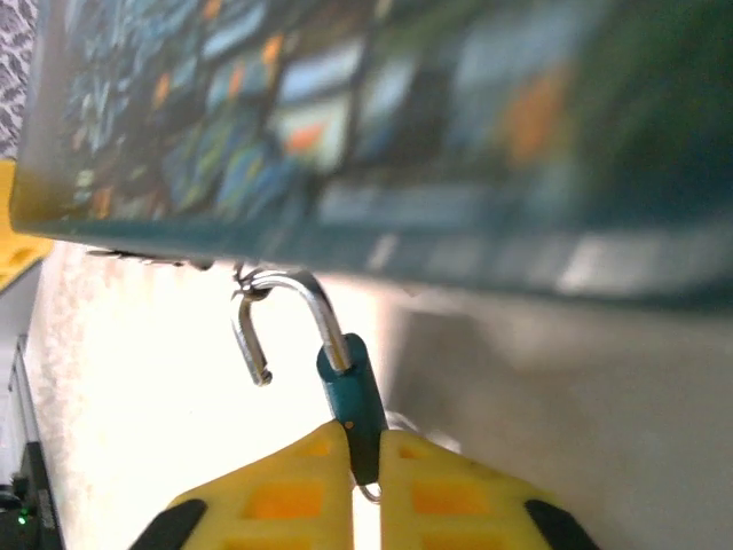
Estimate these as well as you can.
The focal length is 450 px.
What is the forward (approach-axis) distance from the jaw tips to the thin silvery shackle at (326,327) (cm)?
0.7cm.

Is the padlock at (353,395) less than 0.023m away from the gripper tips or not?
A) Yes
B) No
A)

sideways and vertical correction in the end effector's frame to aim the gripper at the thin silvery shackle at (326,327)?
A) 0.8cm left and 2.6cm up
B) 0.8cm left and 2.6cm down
A)

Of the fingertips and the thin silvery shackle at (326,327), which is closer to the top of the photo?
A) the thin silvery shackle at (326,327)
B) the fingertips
A)

